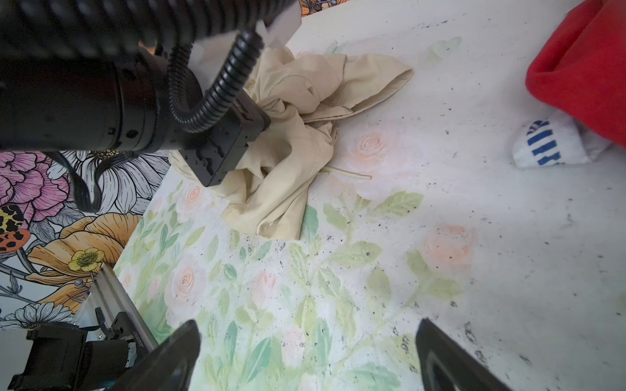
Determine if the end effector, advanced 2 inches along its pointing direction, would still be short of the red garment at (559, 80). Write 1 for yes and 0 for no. 1
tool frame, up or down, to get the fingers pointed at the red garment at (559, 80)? up
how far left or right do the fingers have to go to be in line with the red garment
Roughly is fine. 7 inches to the right
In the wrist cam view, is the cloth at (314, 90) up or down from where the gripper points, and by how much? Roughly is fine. 3 inches up
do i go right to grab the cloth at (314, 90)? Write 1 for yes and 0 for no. 1
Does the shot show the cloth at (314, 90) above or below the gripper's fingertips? above
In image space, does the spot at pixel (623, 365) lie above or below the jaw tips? below
